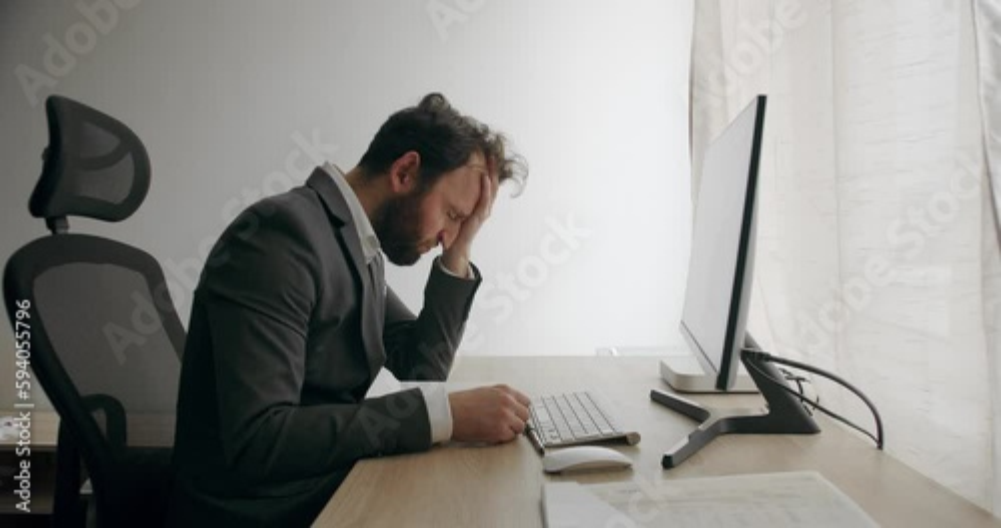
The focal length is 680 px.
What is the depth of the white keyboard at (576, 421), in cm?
100.7
